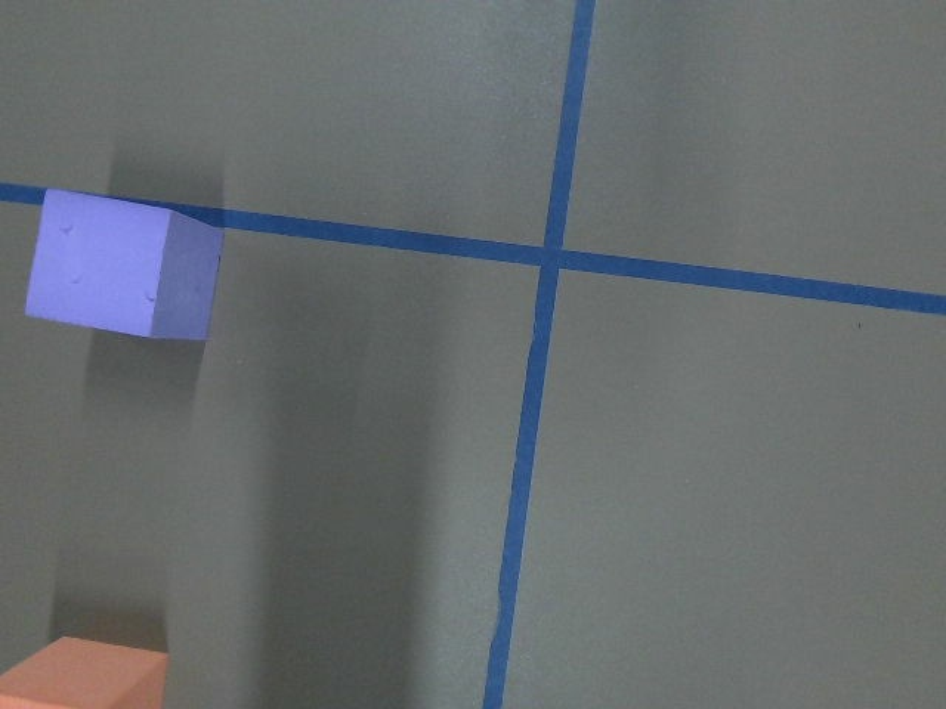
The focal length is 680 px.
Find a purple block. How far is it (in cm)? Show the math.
Pixel: (123, 266)
Edge pixels: (114, 329), (136, 204)
Size in pixels = √((136 − 114)² + (329 − 204)²) = 127 px
Physical size ≈ 5.9 cm
Distance = focal length × physical size ÷ size in pixels = 680 × 5.9 ÷ 127 = 31.6 cm
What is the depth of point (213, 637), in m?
0.372
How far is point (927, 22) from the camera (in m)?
0.362
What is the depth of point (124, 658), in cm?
36.2
